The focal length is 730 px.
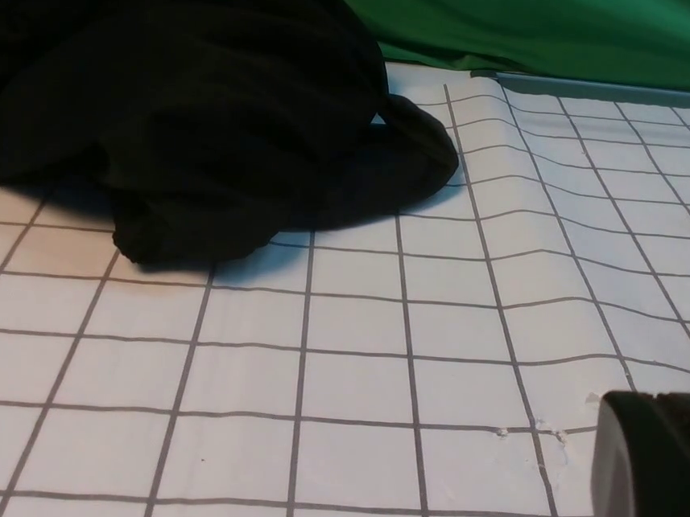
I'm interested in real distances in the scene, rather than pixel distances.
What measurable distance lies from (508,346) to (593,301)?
6.4 cm

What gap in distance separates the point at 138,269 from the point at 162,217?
0.04 m

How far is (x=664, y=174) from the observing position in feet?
1.58

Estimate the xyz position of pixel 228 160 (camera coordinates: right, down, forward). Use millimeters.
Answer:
(-52, -44, 331)

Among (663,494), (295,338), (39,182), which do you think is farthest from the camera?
(39,182)

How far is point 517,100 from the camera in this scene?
53.7 cm

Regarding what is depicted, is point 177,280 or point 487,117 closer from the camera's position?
point 177,280

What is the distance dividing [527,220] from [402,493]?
0.19 meters

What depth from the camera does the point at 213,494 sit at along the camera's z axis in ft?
0.84

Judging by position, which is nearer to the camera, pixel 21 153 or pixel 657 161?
pixel 21 153

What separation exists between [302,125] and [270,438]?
152 millimetres

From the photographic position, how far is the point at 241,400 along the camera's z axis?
29.1 centimetres

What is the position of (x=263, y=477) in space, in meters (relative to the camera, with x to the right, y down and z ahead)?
(-0.029, 0.079, 0.264)

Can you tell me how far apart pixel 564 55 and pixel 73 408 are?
0.45 m

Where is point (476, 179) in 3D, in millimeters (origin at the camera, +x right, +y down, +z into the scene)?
(79, -48, 433)

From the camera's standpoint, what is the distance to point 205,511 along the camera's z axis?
0.825ft

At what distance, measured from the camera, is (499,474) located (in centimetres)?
27.3

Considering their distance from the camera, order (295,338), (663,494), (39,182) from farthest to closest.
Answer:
1. (39,182)
2. (295,338)
3. (663,494)

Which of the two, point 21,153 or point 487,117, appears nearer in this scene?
point 21,153

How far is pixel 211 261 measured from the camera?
358 mm

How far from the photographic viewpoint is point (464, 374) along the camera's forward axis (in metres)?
0.31

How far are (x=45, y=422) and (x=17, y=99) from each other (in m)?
0.18

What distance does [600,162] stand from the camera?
1.590ft
